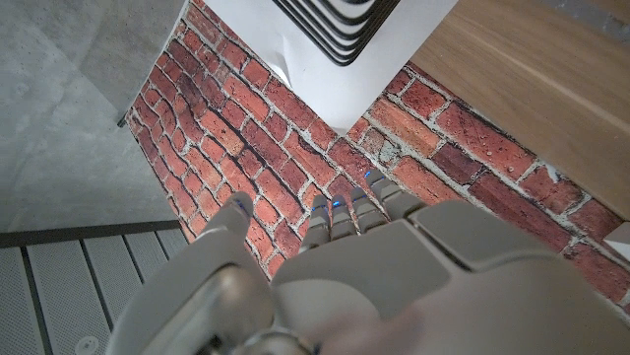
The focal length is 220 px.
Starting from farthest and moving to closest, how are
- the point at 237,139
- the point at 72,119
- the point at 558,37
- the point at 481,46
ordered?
the point at 72,119 → the point at 237,139 → the point at 481,46 → the point at 558,37

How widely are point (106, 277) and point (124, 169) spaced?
1.747 ft

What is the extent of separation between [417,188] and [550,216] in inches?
9.59

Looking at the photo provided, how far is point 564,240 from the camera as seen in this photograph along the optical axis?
42.3cm

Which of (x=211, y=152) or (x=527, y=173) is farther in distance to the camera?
(x=211, y=152)

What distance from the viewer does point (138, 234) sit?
1.441 meters

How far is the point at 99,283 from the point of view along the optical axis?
3.649ft

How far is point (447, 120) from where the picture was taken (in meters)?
0.497

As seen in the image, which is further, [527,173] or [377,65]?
[527,173]

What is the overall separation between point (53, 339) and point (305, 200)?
1176 millimetres

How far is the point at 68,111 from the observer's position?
812 mm

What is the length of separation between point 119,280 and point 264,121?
1.209 m

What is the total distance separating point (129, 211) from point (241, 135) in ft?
3.792

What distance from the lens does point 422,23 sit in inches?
7.21

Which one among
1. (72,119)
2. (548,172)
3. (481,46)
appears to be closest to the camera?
(481,46)

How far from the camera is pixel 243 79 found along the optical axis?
70.4 centimetres

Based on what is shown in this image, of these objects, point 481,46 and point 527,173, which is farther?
point 527,173

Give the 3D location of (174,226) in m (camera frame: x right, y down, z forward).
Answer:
(-1.047, 0.306, 1.693)

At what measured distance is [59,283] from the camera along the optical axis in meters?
1.004

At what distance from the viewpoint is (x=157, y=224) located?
5.252ft

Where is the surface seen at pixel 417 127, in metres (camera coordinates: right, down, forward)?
(0.254, -0.120, 0.518)

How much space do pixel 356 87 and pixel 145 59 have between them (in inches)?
40.04

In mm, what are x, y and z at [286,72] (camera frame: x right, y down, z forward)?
(-22, -96, 206)
